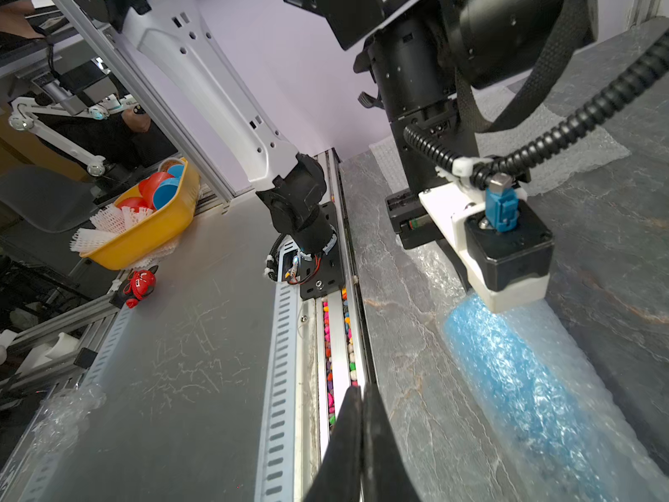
Q: Given the point at column 613, row 341 and the point at column 319, row 311, return the one farther from the camera.
A: point at column 319, row 311
Q: In terms of distance from the camera, does the point at column 489, row 182 exceed the point at column 372, row 216? Yes or no?
A: No.
Q: How much further from the camera does the point at column 333, row 404 appear to be than the point at column 504, row 30, in mm? Number only.
A: 195
Q: Depth reading at the point at column 64, row 203, in mm? Number only.
A: 1394
Q: I'm wondering how far the point at column 64, row 203 is from the point at column 489, row 182. Answer in mm. Number only.
A: 1827
